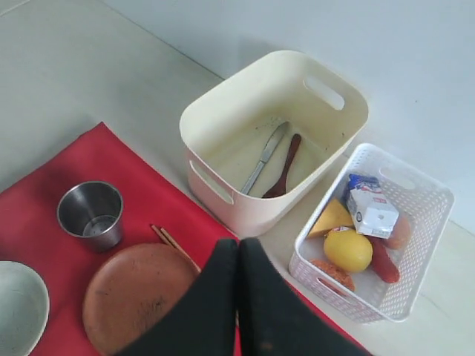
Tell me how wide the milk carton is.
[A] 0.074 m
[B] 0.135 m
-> A
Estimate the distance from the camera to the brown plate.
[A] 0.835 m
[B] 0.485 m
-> B
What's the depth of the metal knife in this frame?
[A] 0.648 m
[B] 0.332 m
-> A
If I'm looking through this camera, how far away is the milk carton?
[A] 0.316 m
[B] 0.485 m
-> B
